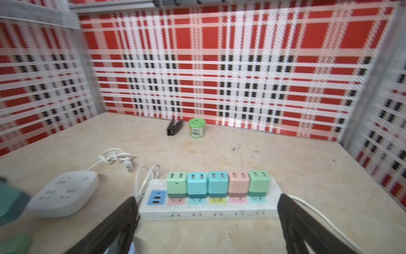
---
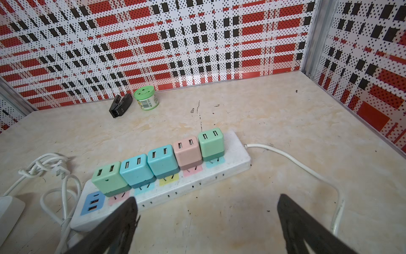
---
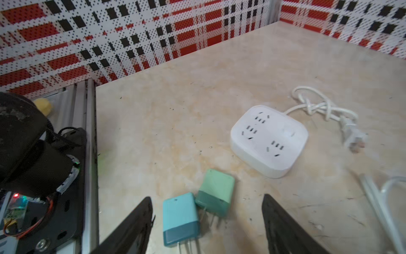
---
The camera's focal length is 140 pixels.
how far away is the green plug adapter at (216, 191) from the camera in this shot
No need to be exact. about 18cm
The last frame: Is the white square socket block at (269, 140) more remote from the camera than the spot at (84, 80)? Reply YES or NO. NO
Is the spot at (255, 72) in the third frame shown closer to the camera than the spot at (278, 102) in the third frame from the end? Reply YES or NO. YES
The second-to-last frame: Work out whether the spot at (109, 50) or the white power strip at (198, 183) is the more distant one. the spot at (109, 50)
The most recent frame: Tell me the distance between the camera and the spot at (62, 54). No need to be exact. about 37cm
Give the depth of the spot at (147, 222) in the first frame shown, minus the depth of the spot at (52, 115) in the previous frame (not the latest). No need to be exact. -28cm
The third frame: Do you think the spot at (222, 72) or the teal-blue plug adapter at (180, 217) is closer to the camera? the teal-blue plug adapter at (180, 217)
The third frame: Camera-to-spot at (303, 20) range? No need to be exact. about 54cm
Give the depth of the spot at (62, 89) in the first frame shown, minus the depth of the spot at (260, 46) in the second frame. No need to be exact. 15cm
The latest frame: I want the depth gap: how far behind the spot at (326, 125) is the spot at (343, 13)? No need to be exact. about 19cm
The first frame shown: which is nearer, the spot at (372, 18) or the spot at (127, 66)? the spot at (372, 18)
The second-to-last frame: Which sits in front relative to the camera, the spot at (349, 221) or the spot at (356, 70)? the spot at (349, 221)
